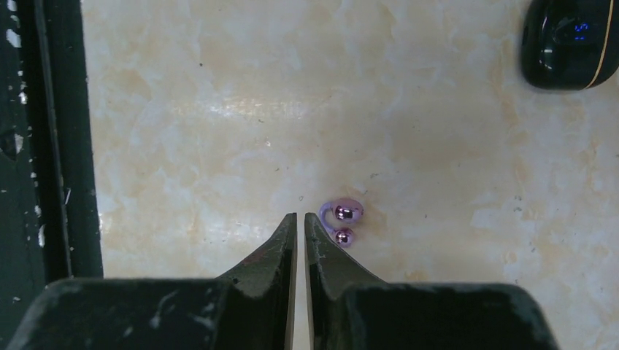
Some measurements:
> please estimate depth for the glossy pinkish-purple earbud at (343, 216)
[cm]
About 19.0 centimetres.
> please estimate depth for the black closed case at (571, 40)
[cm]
About 15.0 centimetres.
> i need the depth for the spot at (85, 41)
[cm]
About 18.8 centimetres.
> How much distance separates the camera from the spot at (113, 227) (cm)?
About 20.6 centimetres.
